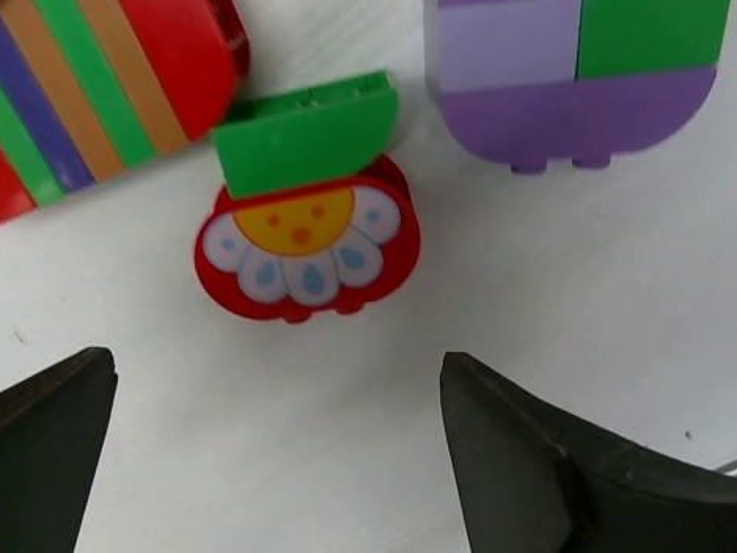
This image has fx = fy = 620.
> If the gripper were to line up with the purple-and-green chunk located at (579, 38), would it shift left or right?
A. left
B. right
B
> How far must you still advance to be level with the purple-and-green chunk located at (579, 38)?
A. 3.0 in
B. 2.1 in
B
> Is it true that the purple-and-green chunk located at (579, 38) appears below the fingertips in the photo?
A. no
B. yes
A
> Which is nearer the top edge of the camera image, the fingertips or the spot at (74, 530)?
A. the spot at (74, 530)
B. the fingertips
B
